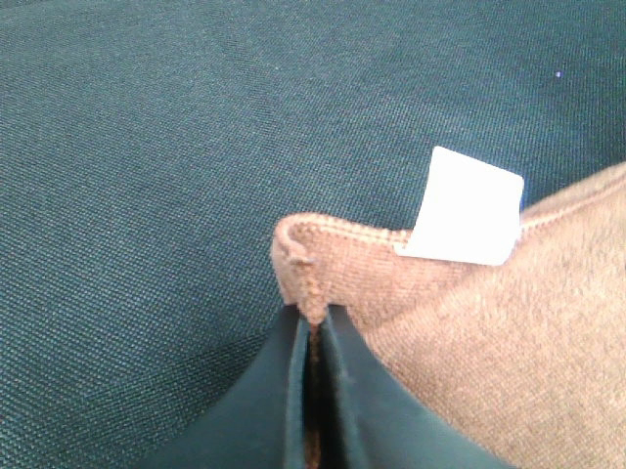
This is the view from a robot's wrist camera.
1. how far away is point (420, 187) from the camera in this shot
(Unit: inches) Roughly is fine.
Approximately 8 inches.
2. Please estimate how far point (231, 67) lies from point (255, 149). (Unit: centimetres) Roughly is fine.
Approximately 6 centimetres.
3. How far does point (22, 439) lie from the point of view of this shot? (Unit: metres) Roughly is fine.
Approximately 0.16 metres.
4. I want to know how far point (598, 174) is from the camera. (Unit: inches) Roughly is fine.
Approximately 8 inches.
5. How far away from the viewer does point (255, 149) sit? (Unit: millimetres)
Approximately 227 millimetres.
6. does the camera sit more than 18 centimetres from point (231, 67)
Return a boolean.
True
